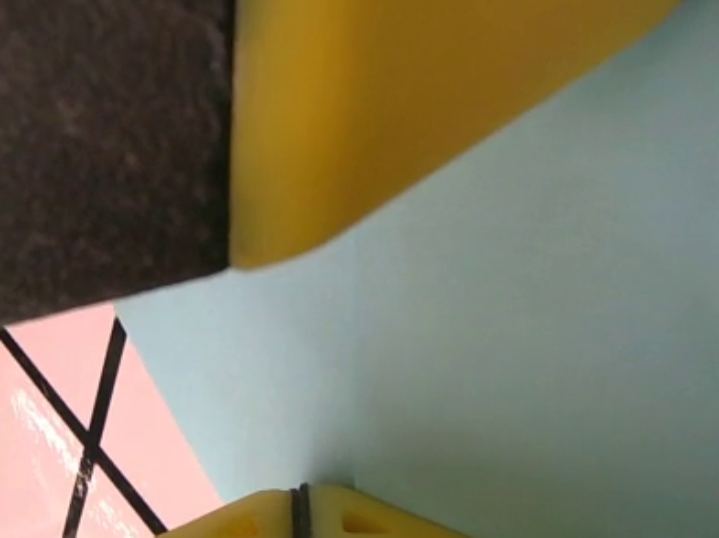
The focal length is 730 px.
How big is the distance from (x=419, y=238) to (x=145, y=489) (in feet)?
0.235

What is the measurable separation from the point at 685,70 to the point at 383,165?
0.036m

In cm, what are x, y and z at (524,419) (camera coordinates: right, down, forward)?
(1.6, 1.5, 7.5)

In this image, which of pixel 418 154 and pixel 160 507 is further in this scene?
pixel 160 507

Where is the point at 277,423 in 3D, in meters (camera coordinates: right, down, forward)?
(-0.011, 0.021, 0.097)

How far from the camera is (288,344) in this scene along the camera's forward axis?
0.307 feet

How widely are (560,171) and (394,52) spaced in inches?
1.54

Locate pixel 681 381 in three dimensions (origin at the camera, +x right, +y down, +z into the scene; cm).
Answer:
(2.8, 1.0, 6.5)

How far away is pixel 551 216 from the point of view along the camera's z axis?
0.070 meters

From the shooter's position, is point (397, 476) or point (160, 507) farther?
point (160, 507)

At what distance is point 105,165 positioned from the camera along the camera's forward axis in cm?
3.4

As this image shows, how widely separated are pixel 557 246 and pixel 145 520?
0.288 ft

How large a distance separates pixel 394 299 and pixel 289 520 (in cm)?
2.7

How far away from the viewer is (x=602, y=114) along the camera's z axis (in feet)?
0.215

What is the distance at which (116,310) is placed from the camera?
0.383ft

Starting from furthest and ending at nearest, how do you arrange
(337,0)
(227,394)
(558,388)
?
(227,394), (558,388), (337,0)

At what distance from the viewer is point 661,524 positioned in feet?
0.224

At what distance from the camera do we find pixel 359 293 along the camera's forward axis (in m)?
0.085

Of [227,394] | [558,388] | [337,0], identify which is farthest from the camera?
[227,394]

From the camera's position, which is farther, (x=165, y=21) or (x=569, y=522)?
(x=569, y=522)

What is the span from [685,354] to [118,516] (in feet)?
0.332

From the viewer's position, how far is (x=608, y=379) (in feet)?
0.226

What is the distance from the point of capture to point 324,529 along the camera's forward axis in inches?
3.04
